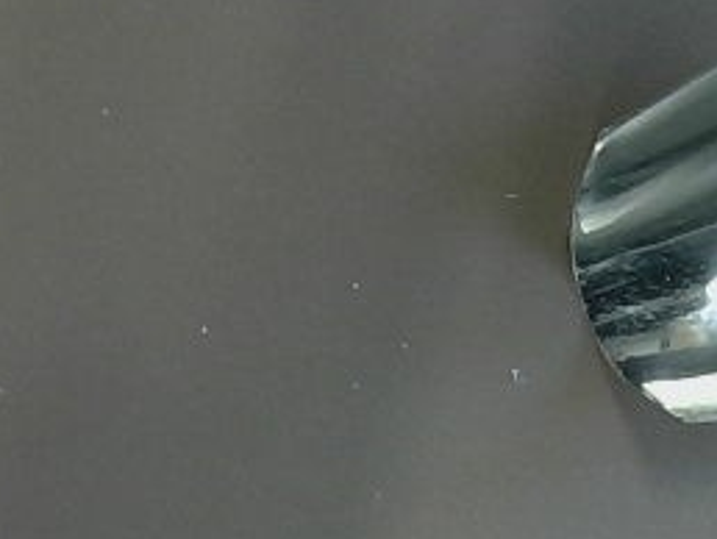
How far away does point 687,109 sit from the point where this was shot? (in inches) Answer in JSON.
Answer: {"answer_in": 11.4}
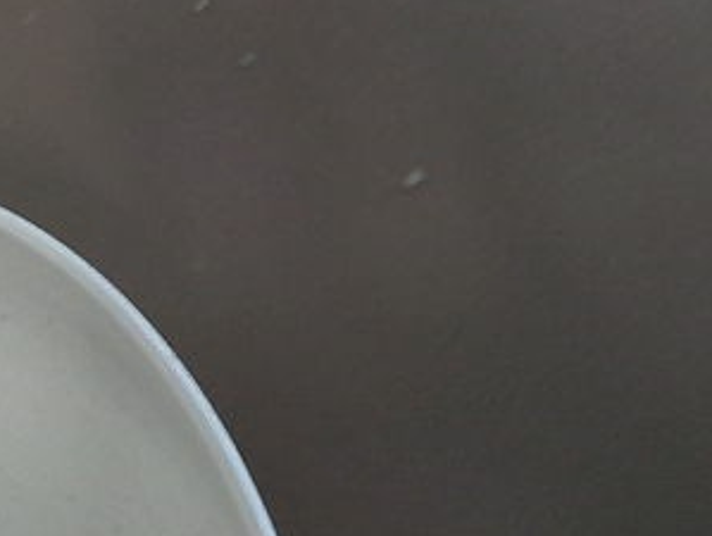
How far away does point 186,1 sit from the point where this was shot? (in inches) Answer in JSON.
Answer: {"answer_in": 9.5}
